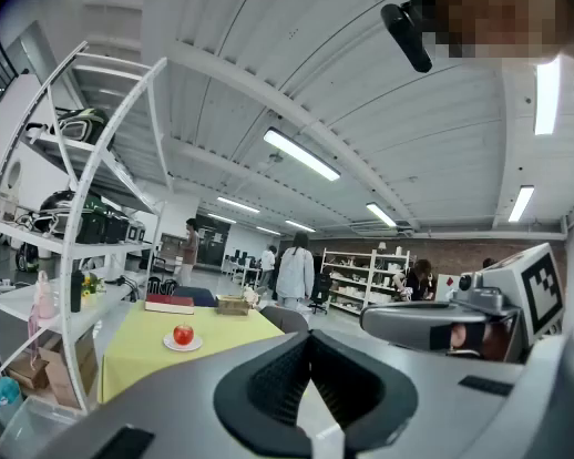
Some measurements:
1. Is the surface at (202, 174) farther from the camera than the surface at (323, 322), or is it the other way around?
I think the surface at (202, 174).
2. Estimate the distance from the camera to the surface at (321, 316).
About 3.80 meters.
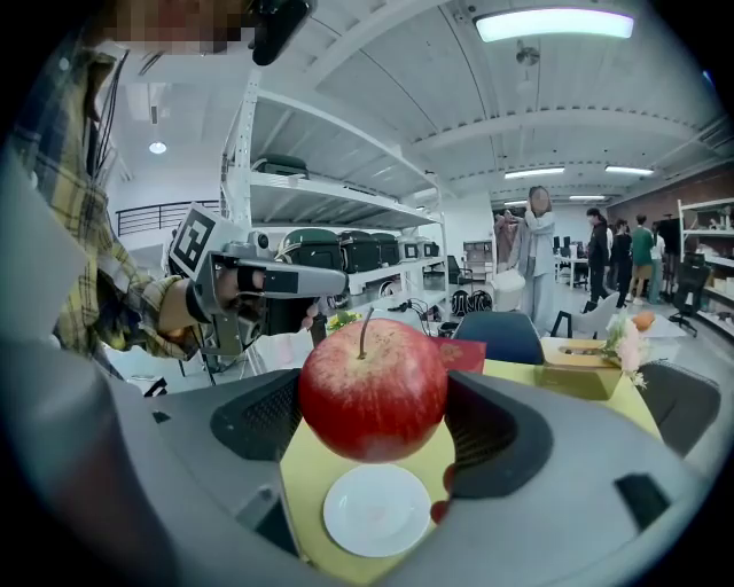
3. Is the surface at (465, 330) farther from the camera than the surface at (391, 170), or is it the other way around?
I think the surface at (391, 170).
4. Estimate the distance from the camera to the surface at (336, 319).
About 0.87 meters.
